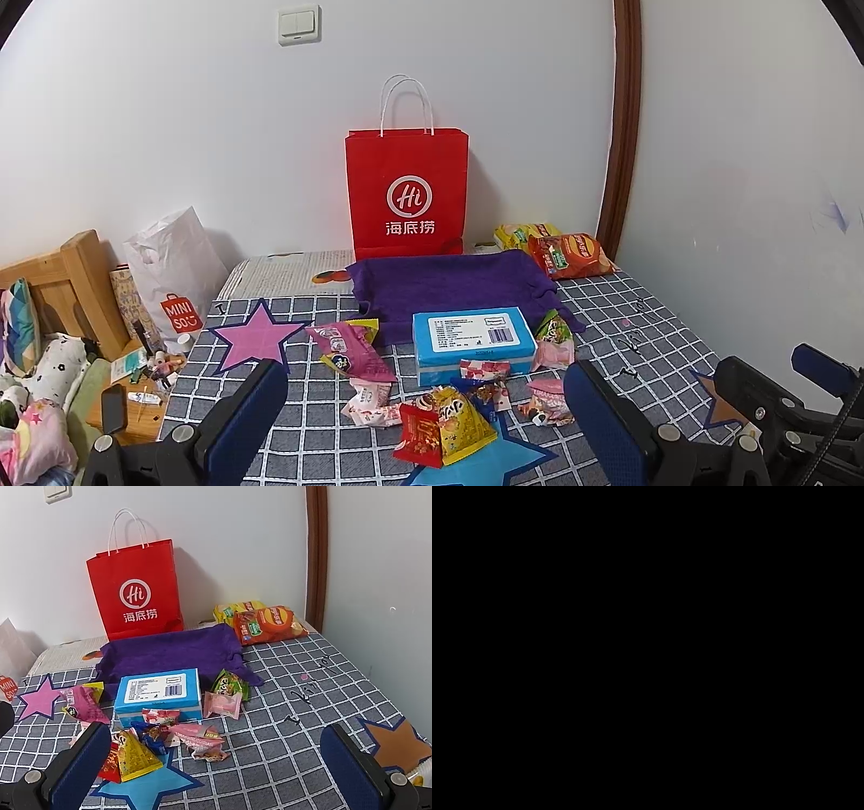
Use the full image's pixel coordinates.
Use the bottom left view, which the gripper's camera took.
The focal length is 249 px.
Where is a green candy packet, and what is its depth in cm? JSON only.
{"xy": [229, 683], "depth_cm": 46.8}
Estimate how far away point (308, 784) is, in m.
0.309
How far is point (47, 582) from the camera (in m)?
0.642
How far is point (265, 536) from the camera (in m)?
0.724
